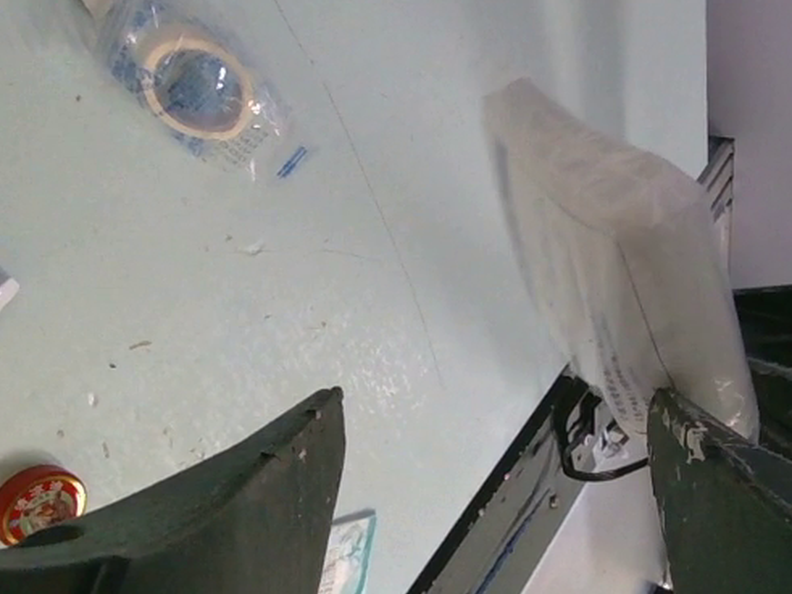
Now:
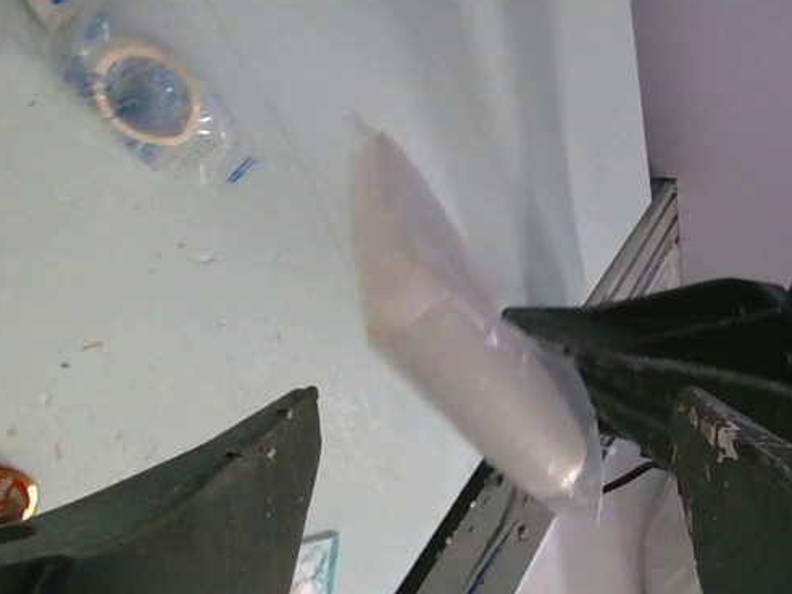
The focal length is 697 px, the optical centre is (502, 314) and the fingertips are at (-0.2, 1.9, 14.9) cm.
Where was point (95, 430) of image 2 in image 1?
[142, 426]
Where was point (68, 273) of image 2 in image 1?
[115, 274]
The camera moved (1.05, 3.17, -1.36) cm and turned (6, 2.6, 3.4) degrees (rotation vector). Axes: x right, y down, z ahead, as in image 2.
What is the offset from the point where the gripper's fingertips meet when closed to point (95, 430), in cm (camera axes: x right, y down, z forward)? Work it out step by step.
In image 1: (142, 426)
Lens distortion: small
Corrected for the turn = (142, 426) rotated by (-6, -2.6, -3.4) degrees = (101, 530)
Parallax in y = 530 - 430 = 100 px
Pixels from centre = 530 - 314 = 216 px
Depth = (focal length * move down - pixels from centre * move ahead) / parallax = (697 * 3.17 - 216 * (-1.36)) / 100 = (2209.49 - (-293.76)) / 100 = 2503.25 / 100 = 25.0 cm
Right of the camera = (x - centre x) * depth / focal length = (95 - 502) * 25.0 / 697 = -14.6 cm
Down from the camera = (y - centre y) * depth / focal length = (430 - 314) * 25.0 / 697 = 4.2 cm
From the fingertips = (right, down, depth) - fingertips = (-14.6, 4.2, 25.0) - (-0.2, 1.9, 14.9) = (-14.4, 2.3, 10.1) cm
Between the fingers? no
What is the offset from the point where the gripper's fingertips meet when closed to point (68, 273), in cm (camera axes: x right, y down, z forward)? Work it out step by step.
In image 1: (115, 274)
Lens distortion: small
Corrected for the turn = (115, 274) rotated by (-6, -2.6, -3.4) degrees = (72, 372)
Parallax in y = 372 - 273 = 99 px
Pixels from centre = 372 - 314 = 58 px
Depth = (focal length * move down - pixels from centre * move ahead) / parallax = (697 * 3.17 - 58 * (-1.36)) / 99 = (2209.49 - (-78.88)) / 99 = 2288.37 / 99 = 23.1 cm
Right of the camera = (x - centre x) * depth / focal length = (68 - 502) * 23.1 / 697 = -14.4 cm
Down from the camera = (y - centre y) * depth / focal length = (273 - 314) * 23.1 / 697 = -1.4 cm
From the fingertips = (right, down, depth) - fingertips = (-14.4, -1.4, 23.1) - (-0.2, 1.9, 14.9) = (-14.2, -3.3, 8.2) cm
Between the fingers? no
